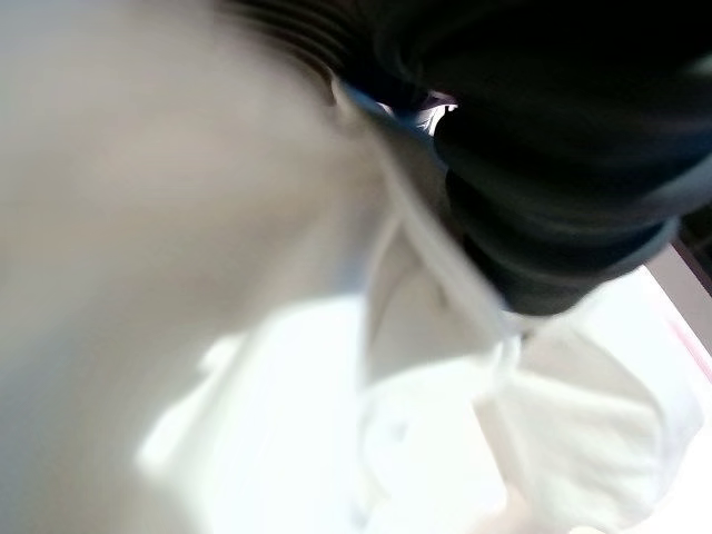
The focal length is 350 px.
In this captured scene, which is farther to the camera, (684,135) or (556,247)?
(556,247)

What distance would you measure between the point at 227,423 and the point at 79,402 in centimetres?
4.0

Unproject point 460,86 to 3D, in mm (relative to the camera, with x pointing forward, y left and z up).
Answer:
(48, -13, 27)

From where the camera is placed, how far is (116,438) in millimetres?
90

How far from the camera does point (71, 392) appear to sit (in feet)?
0.301

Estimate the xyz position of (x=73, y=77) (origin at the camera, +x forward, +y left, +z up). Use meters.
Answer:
(0.092, 0.078, 0.055)

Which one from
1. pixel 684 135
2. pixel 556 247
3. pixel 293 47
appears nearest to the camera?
pixel 684 135

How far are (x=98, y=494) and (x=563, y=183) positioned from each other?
11.9cm

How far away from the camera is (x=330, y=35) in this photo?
75 millimetres

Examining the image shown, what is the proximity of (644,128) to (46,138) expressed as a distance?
5.20 inches

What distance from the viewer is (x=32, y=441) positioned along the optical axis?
0.275 feet

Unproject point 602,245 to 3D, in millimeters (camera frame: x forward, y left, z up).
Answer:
(59, -40, 7)

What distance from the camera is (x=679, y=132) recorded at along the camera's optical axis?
0.126ft

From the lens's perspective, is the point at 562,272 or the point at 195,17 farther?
the point at 195,17

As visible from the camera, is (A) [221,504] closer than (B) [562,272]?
No

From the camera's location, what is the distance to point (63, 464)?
0.277 feet

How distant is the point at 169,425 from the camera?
3.61 inches

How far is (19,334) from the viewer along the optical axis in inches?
3.60

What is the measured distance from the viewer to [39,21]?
0.087 m

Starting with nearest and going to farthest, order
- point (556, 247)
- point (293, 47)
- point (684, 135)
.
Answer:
1. point (684, 135)
2. point (556, 247)
3. point (293, 47)

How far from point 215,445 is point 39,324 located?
2.32 inches

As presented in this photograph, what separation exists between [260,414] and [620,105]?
95 millimetres

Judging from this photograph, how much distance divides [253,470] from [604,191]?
0.321 feet
